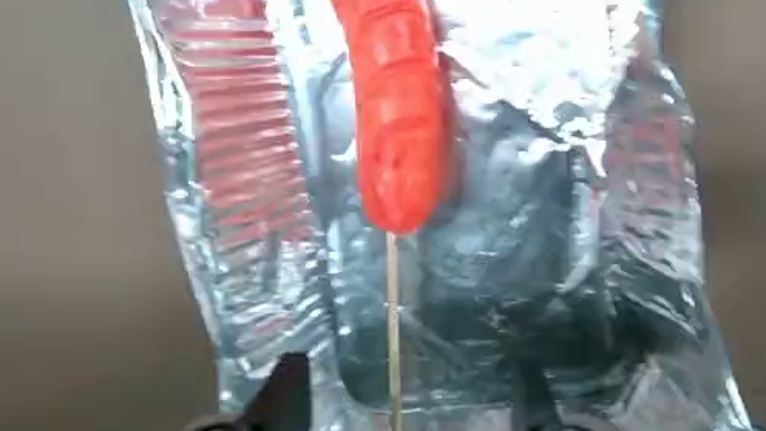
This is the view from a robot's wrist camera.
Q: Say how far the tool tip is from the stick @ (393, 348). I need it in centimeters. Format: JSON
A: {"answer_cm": 6.6}
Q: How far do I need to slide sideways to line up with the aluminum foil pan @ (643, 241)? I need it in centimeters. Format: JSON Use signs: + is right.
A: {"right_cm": 6.5}
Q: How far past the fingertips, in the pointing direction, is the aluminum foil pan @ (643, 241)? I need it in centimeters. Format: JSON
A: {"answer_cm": 2.2}
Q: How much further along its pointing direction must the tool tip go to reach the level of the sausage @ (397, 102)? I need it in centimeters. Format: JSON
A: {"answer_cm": 4.6}
